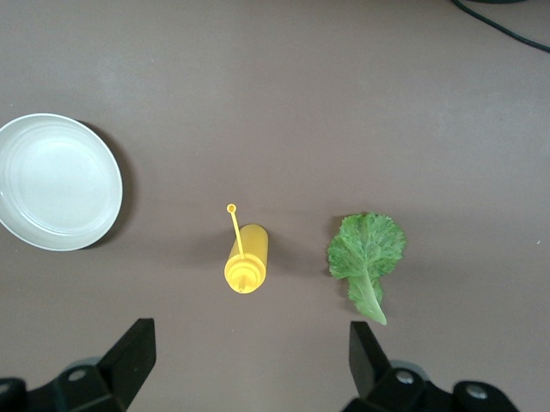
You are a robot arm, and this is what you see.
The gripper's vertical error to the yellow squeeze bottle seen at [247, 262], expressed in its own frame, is 2.6 cm down.
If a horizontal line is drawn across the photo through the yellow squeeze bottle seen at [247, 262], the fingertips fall below it.
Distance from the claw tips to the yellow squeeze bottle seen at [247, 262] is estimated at 21.2 cm.
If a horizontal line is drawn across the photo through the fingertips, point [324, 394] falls below it.
